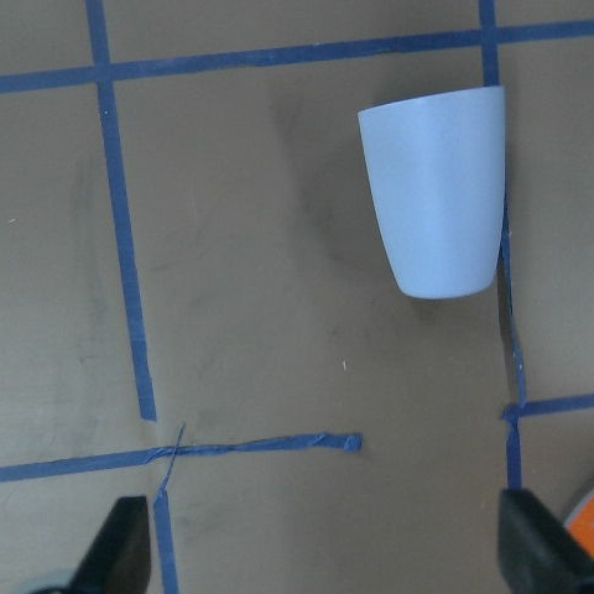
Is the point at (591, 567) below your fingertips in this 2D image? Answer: yes
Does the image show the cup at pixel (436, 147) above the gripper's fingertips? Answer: yes
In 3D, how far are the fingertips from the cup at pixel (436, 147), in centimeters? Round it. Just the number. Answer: 20
